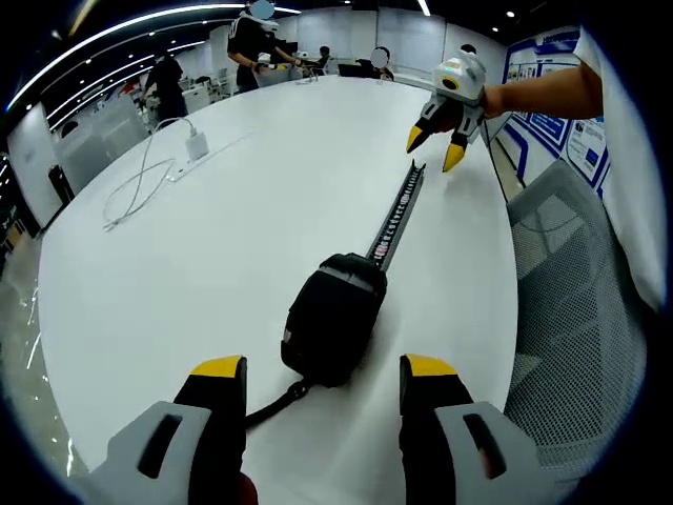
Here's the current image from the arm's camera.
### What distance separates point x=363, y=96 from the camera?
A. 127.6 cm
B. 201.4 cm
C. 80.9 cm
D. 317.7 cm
C

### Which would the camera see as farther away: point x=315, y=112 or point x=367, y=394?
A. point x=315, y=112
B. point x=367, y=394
A

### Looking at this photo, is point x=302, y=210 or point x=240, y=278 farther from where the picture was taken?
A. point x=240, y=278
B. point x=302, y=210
B

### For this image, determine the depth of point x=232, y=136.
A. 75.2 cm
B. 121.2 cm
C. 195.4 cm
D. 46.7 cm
D

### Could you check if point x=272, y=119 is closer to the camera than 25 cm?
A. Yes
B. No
B

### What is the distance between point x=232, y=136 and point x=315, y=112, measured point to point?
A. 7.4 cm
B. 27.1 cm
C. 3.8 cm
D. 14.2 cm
B

